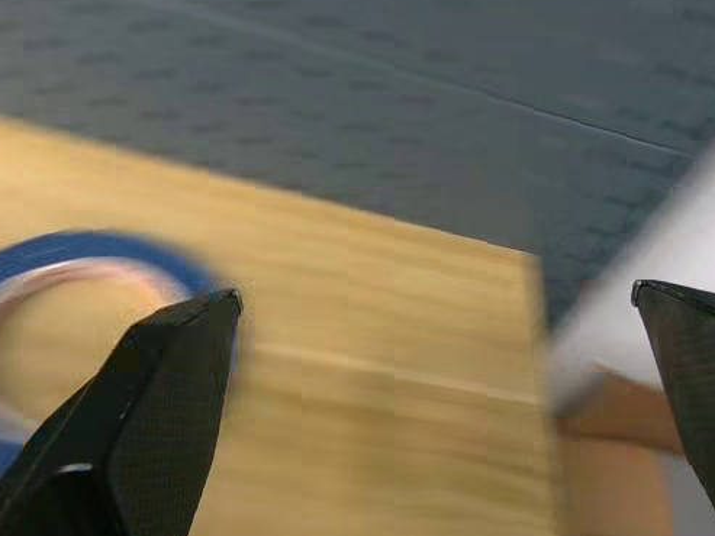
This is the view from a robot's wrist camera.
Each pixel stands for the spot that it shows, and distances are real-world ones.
dist the spot at <134, 9> to the spot at <521, 262>?

259mm.

How far from the camera would you say the spot at <269, 141> is?

341mm.

What's the depth to the spot at <521, 262>?

355mm.

Find the depth of the spot at <416, 242>.

348mm.

